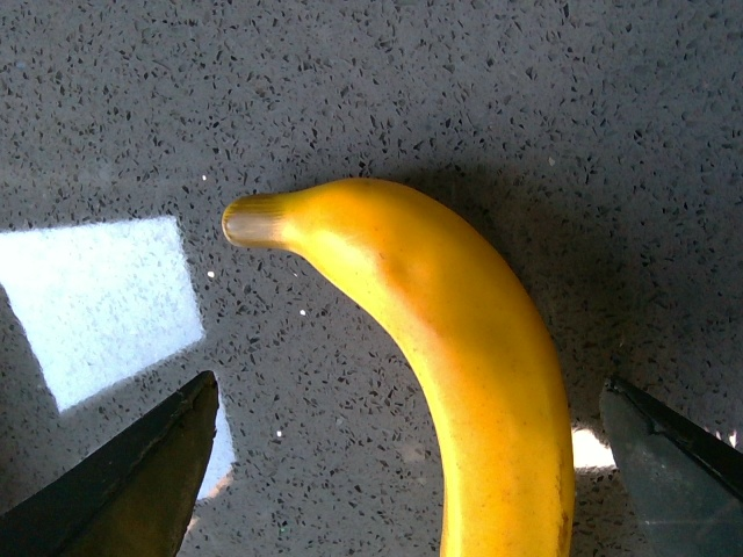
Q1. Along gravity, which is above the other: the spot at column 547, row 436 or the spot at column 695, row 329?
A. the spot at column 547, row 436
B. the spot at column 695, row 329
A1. A.

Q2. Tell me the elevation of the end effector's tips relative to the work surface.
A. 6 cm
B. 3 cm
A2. A.

